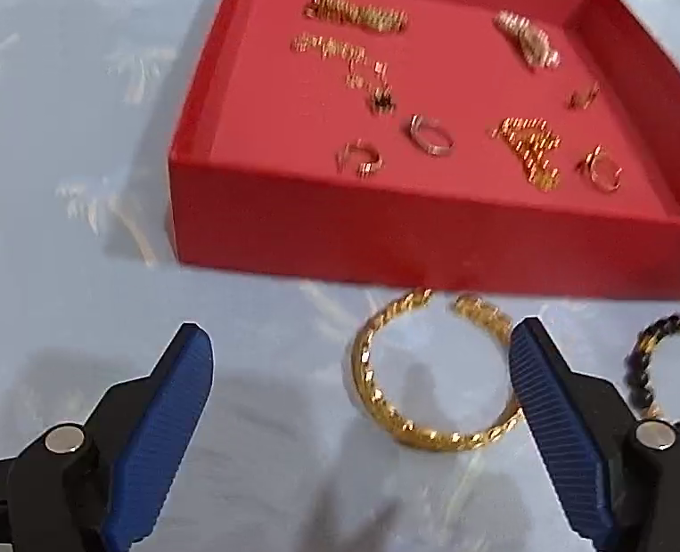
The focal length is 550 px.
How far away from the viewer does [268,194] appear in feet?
0.50

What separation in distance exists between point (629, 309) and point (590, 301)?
0.02 m

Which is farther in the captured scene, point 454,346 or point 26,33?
point 26,33

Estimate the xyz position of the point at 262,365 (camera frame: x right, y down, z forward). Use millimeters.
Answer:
(-24, 28, 165)

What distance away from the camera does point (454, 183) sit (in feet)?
0.75

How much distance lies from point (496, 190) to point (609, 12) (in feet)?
0.63

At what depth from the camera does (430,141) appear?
24.2 cm

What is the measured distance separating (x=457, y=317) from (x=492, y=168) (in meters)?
0.09

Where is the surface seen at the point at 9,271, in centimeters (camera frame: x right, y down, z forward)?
(-11.3, 0.3, 16.4)

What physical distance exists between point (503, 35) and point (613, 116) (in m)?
0.09

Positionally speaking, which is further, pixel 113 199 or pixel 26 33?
pixel 26 33

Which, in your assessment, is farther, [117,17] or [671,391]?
[117,17]

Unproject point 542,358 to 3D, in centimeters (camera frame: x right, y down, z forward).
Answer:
(3.9, 1.7, 10.2)

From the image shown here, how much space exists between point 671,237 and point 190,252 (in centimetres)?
16.7

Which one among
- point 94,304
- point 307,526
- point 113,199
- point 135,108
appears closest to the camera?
point 307,526

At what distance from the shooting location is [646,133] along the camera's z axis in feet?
0.90

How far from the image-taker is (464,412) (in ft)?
0.55

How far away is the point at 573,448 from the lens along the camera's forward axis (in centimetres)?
8.2

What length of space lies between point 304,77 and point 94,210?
125 mm

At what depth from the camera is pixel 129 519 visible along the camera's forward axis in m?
0.07

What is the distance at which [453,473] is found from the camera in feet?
0.50

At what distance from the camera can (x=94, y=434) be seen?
8.1cm

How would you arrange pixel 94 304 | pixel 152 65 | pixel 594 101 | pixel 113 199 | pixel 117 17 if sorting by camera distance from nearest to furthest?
pixel 94 304 < pixel 113 199 < pixel 152 65 < pixel 117 17 < pixel 594 101
